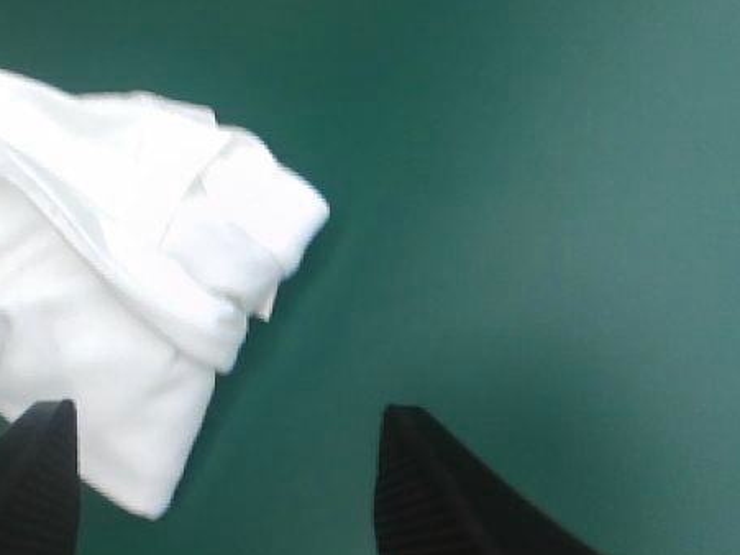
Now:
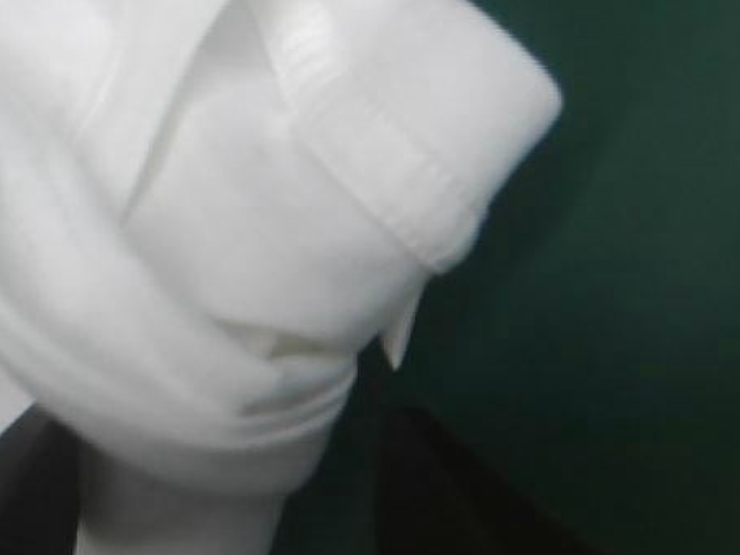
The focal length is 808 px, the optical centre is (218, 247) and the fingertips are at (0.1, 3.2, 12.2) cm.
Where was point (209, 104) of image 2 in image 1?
[185, 210]
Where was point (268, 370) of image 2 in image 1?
[226, 306]
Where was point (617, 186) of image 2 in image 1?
[348, 246]
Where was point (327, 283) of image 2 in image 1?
[247, 274]
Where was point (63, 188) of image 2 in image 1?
[130, 235]
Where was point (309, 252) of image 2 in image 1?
[239, 262]
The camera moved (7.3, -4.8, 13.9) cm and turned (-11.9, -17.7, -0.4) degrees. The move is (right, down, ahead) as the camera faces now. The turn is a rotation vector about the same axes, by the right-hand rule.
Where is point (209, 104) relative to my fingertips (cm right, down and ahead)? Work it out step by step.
In image 1: (185, 210)
Lens distortion: small
Corrected for the turn = (185, 210) rotated by (11.9, 17.7, 0.4) degrees = (445, 32)
Parallax in x = 445 - 209 = 236 px
Pixels from centre = 445 - 218 = 227 px
Depth = (focal length * move right - pixels from centre * move ahead) / parallax = (808 * 7.3 - 227 * 13.9) / 236 = (5898.4 - 3155.3) / 236 = 2743.1 / 236 = 11.6 cm
Right of the camera = (x - centre x) * depth / focal length = (209 - 218) * 11.6 / 808 = -0.1 cm
Down from the camera = (y - centre y) * depth / focal length = (104 - 247) * 11.6 / 808 = -2.1 cm
Offset = (right, down, depth) - fingertips = (-0.1, -2.1, 11.6) - (0.1, 3.2, 12.2) = (-0.2, -5.3, -0.6) cm
Between the fingers? no
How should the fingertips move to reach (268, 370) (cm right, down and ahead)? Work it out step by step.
In image 1: (226, 306)
Lens distortion: small
Corrected for the turn = (226, 306) rotated by (11.9, 17.7, 0.4) degrees = (487, 136)
Parallax in y = 136 - 370 = -234 px
Pixels from centre = 136 - 247 = -111 px
Depth = (focal length * move down - pixels from centre * move ahead) / parallax = (808 * (-4.8) - (-111) * 13.9) / (-234) = (-3878.4 - (-1542.9)) / (-234) = -2335.5 / (-234) = 10.0 cm
Right of the camera = (x - centre x) * depth / focal length = (268 - 218) * 10.0 / 808 = 0.6 cm
Down from the camera = (y - centre y) * depth / focal length = (370 - 247) * 10.0 / 808 = 1.5 cm
Offset = (right, down, depth) - fingertips = (0.6, 1.5, 10.0) - (0.1, 3.2, 12.2) = (0.5, -1.7, -2.2) cm
Between the fingers? no
